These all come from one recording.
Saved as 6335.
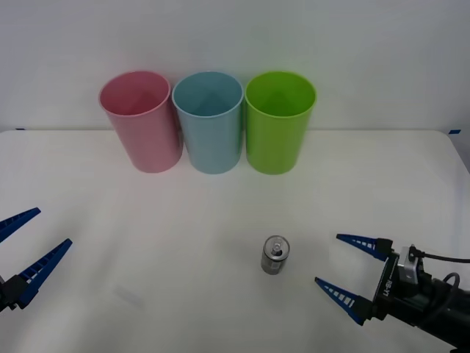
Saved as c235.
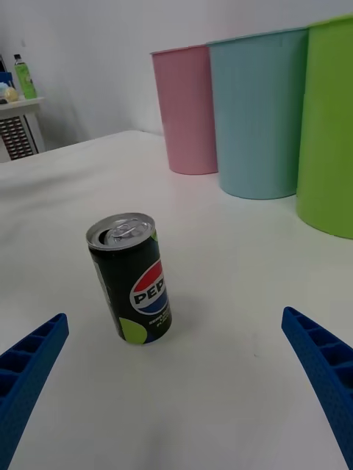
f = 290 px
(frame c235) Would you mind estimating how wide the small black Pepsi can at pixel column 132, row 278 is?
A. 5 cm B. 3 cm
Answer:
A
